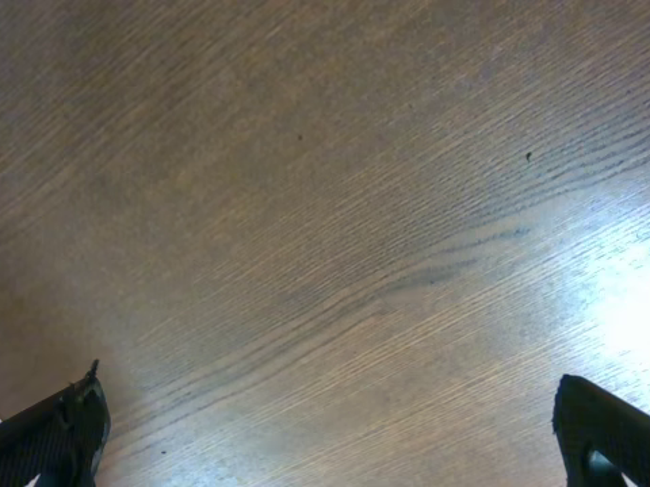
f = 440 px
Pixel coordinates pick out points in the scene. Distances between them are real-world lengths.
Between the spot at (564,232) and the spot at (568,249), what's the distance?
0.011 m.
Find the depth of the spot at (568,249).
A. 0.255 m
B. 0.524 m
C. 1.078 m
A
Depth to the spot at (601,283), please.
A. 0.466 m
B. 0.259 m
B
